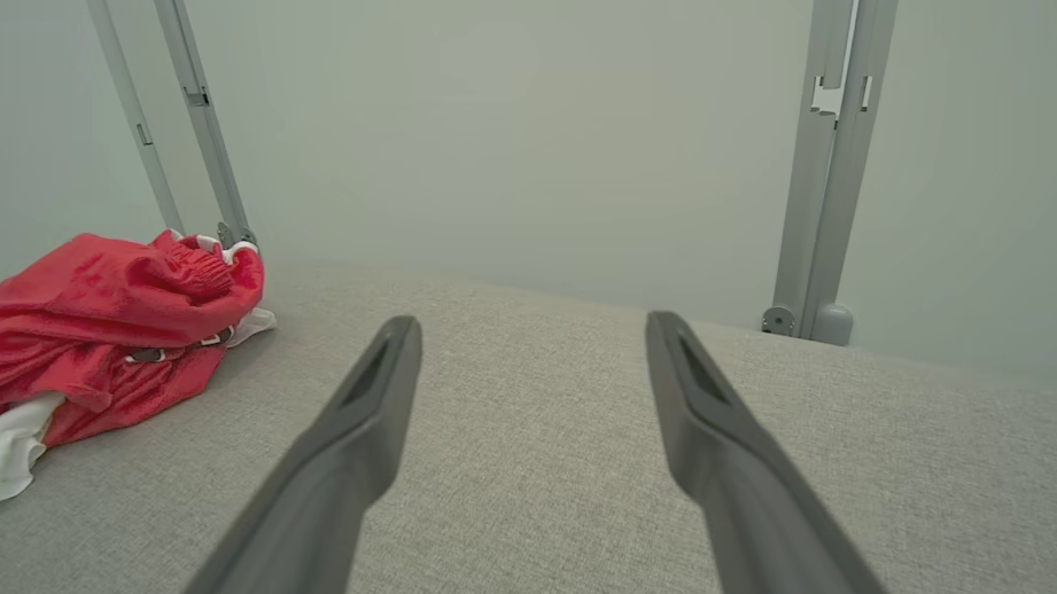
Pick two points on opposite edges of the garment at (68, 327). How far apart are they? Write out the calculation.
True size: about 12.0 cm
Edges: (36, 262), (117, 427)
Size in pixels = sqrt((117 - 36)^2 + (427 - 262)^2) = 184 px
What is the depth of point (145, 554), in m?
0.265
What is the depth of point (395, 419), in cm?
8.9
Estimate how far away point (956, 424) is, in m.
0.303
